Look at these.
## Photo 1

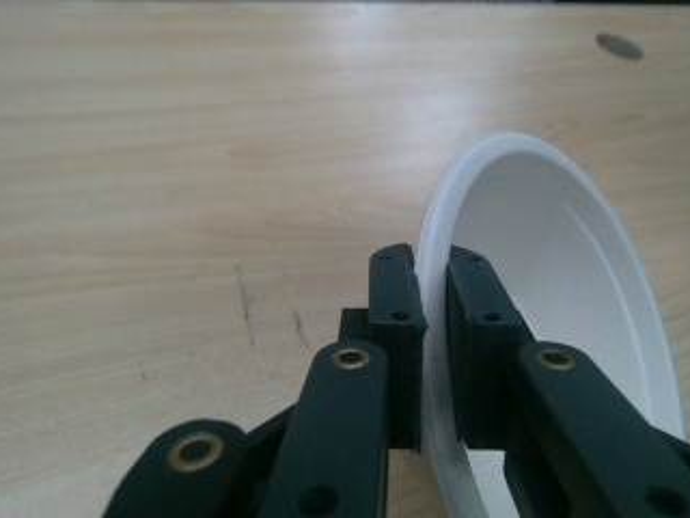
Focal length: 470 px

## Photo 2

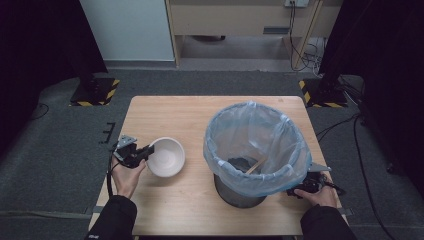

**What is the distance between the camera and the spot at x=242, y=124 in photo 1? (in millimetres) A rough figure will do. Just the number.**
295

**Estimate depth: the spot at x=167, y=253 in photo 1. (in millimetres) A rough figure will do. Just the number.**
228

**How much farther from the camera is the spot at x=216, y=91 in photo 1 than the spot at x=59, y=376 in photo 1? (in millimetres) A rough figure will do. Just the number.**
124

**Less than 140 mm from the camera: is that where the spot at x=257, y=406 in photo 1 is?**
No

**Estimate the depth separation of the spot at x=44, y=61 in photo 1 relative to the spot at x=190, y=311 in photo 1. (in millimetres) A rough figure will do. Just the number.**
96

